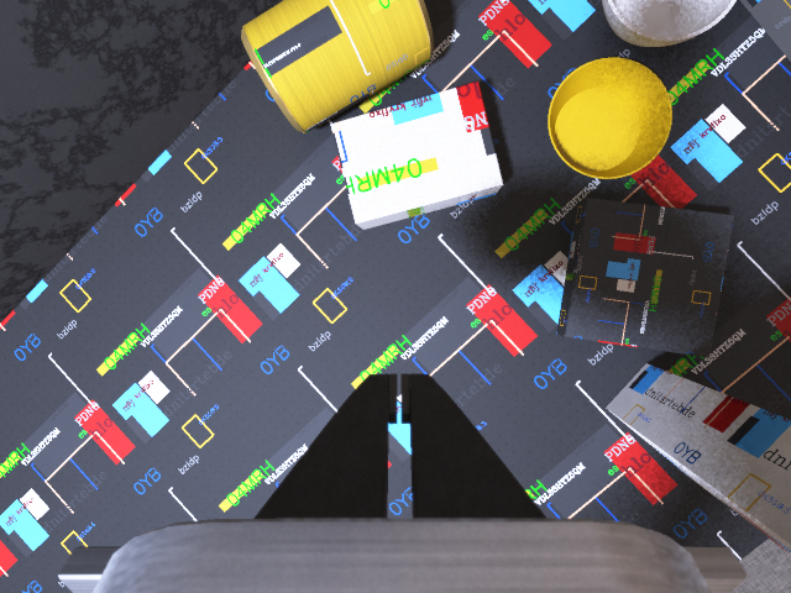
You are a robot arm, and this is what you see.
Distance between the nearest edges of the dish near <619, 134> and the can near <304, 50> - 8.8 cm
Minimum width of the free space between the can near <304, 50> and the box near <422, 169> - 0.6 cm
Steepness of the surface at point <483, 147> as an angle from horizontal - 0°
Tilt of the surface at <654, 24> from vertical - 90°
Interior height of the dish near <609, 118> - 2.1 cm
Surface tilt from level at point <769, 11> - 90°
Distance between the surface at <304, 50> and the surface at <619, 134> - 22.8 cm
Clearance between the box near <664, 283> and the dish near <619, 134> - 1.4 cm
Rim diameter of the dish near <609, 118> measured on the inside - 7.9 cm
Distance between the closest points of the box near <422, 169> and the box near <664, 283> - 6.1 cm
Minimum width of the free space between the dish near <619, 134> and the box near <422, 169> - 4.1 cm
